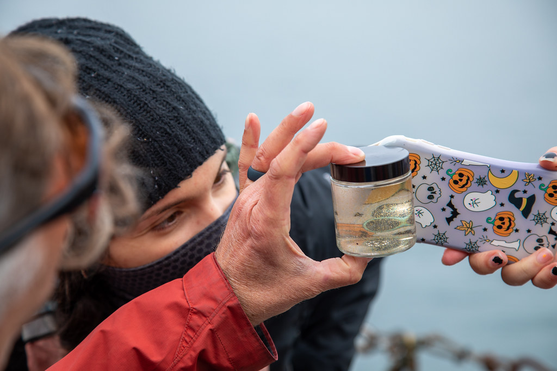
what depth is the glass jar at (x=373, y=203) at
Roughly 0.510 meters.
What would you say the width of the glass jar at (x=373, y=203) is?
Roughly 0.062 meters.
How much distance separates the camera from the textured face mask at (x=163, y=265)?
Roughly 0.672 meters.
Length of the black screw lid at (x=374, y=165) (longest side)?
Roughly 0.061 meters.
